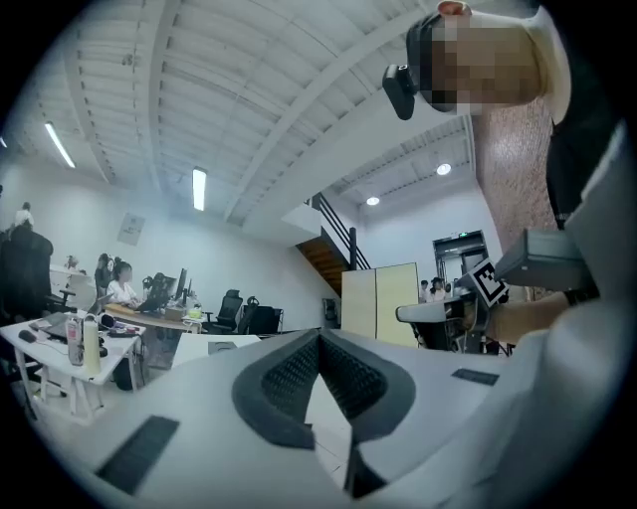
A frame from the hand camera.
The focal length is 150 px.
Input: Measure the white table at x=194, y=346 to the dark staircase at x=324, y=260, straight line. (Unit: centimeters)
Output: 549 cm or so.
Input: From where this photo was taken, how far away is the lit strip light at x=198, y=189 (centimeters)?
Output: 226 cm or so.
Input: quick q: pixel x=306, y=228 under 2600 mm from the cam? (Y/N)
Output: N
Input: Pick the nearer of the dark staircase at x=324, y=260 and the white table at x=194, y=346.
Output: The white table is nearer the lens.
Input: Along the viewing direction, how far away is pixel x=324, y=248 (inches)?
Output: 216 in.
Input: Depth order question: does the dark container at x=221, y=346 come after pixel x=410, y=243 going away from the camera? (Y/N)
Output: N
